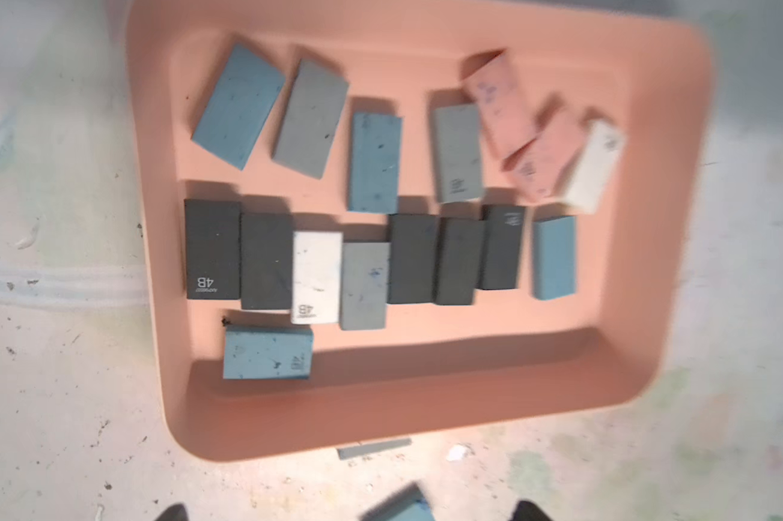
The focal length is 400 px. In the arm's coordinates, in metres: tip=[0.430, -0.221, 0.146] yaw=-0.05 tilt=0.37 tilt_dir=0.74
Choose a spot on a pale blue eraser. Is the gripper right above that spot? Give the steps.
Pale blue eraser: pixel (377, 130)
Spot straight below the gripper: (289, 336)
Gap right in the image ≈ 0.044 m
Gap up in the image ≈ 0.095 m
Image right, in the arm's axes = (cos(yaw), sin(yaw)) = (cos(-0.05), sin(-0.05)) = (0.999, -0.050)
Image up, in the arm's axes = (-sin(yaw), cos(yaw)) = (0.050, 0.999)
Move = gap right × image right + gap up × image up = 0.044 × (0.999, -0.050) + 0.095 × (0.050, 0.999) = (0.049, 0.093) m
Goal = tip + move = (0.430, -0.221) + (0.049, 0.093) = (0.479, -0.128) m
Distance to move = √(0.049² + 0.093²) = 0.105 m
Lined up (within 0.02 m)? 0.105 ≥ 0.02, so no
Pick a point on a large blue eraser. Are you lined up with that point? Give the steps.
Large blue eraser: pixel (249, 85)
Spot straight below the gripper: (289, 336)
Gap right in the image ≈ -0.015 m
Gap up in the image ≈ 0.111 m
Image right, in the arm's axes = (cos(yaw), sin(yaw)) = (cos(-0.05), sin(-0.05)) = (0.999, -0.050)
Image up, in the arm's axes = (-sin(yaw), cos(yaw)) = (0.050, 0.999)
Move = gap right × image right + gap up × image up = -0.015 × (0.999, -0.050) + 0.111 × (0.050, 0.999) = (-0.009, 0.112) m
Goal = tip + move = (0.430, -0.221) + (-0.009, 0.112) = (0.421, -0.109) m
Distance to move = √((-0.009)² + 0.112²) = 0.112 m
Lined up (within 0.02 m)? 0.112 ≥ 0.02, so no
